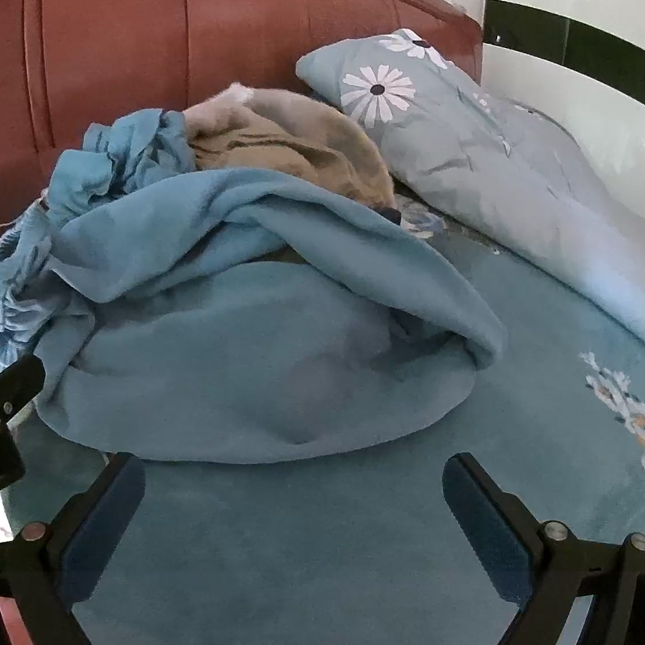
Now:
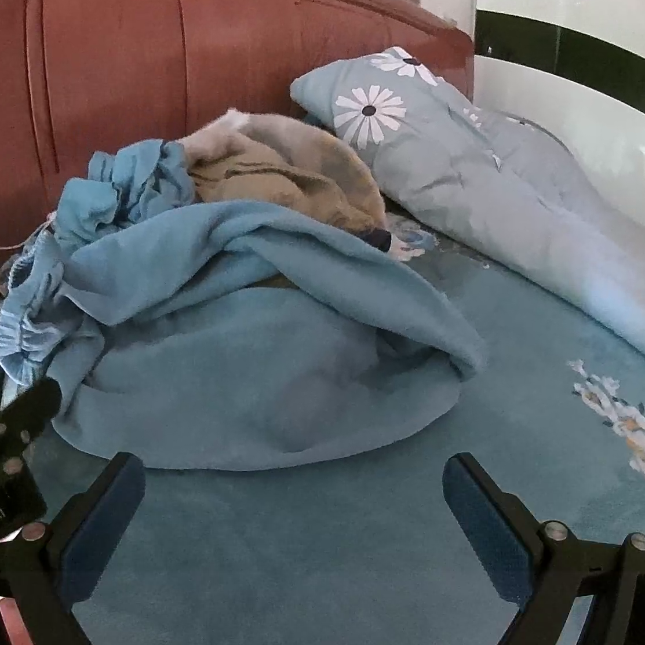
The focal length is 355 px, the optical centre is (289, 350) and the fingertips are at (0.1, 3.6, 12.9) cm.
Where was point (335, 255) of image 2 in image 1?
[348, 227]
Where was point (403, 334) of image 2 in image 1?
[419, 315]
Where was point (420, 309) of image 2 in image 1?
[438, 289]
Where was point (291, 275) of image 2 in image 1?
[300, 248]
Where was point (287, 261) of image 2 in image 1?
[295, 233]
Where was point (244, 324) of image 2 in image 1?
[246, 302]
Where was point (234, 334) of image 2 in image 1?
[236, 313]
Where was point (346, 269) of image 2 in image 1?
[360, 243]
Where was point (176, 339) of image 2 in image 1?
[172, 318]
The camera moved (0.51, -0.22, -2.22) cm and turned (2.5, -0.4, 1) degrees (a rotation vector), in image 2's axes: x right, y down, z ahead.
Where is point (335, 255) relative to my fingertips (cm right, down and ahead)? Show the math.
Match in image 1: (348, 227)
Lens distortion: small
Corrected for the turn = (348, 227) rotated by (-2.5, 0.4, -1) degrees = (348, 243)
Parallax in x = 348 - 335 = 13 px
Pixels from centre = 348 - 289 = 59 px
Depth = (focal length * move right - pixels from centre * move ahead) / parallax = (355 * 0.51 - 59 * (-2.22)) / 13 = (181.05 - (-130.98)) / 13 = 312.03 / 13 = 24.0 cm
Right of the camera ≈ 3.2 cm
Down from the camera ≈ -6.7 cm
Offset = (right, down, depth) - fingertips = (3.2, -6.7, 24.0) - (0.1, 3.6, 12.9) = (3.1, -10.3, 11.1) cm
Between the fingers? no
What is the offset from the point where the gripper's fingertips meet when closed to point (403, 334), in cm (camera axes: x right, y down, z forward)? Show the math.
Match in image 1: (419, 315)
Lens distortion: too large to triangulate
Depth ≈ 22.9 cm
Right of the camera ≈ 7.6 cm
Down from the camera ≈ -1.1 cm
Offset = (right, down, depth) - fingertips = (7.6, -1.1, 22.9) - (0.1, 3.6, 12.9) = (7.5, -4.7, 10.0) cm
Between the fingers? no
